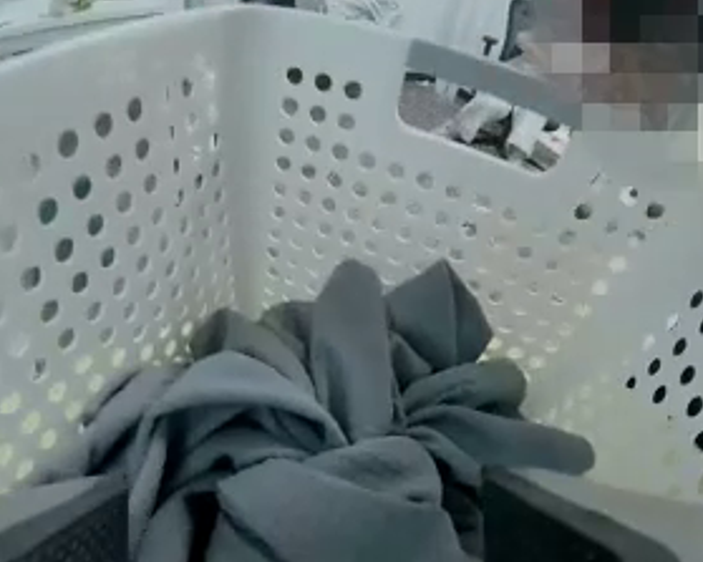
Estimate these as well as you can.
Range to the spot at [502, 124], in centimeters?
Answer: The depth is 208.0 cm.
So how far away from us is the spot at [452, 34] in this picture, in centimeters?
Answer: Roughly 283.5 cm.
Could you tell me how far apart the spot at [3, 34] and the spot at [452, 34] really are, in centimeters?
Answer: About 311.5 cm.
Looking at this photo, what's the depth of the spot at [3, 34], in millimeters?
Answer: Estimated at 679 mm.
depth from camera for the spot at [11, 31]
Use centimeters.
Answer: The camera is 68.9 cm from the spot at [11, 31].
